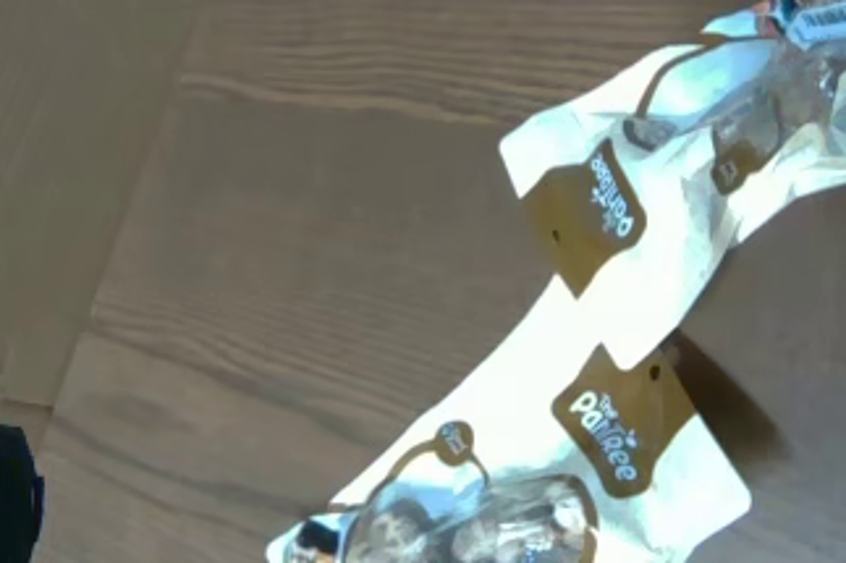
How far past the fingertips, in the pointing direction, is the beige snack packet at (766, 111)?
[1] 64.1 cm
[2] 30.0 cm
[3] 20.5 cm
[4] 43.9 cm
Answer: [2] 30.0 cm
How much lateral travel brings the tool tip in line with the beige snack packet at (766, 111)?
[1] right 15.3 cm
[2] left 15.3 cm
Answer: [1] right 15.3 cm
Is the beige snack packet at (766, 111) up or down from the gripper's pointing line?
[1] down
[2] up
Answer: [1] down
